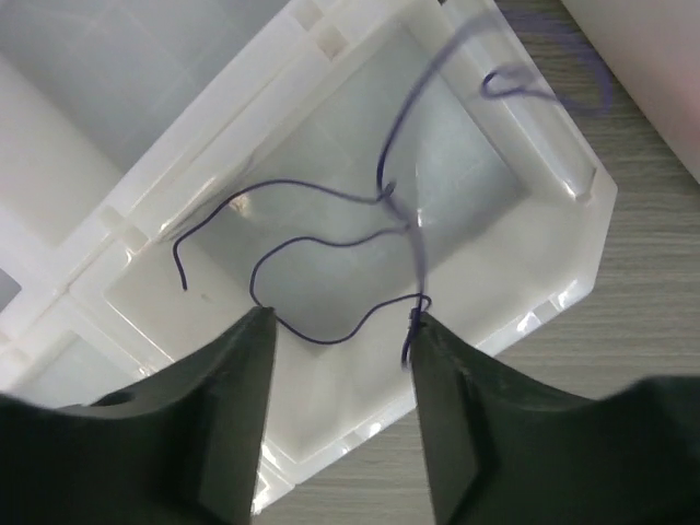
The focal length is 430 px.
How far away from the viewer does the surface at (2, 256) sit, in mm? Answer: about 146 mm
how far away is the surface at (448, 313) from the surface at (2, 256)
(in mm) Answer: about 167 mm
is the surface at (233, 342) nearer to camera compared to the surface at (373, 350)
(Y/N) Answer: Y
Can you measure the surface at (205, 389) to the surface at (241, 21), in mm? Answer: about 170 mm
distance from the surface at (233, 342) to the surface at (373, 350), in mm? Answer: about 107 mm
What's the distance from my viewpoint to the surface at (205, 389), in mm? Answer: about 78 mm
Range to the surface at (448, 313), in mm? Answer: about 181 mm
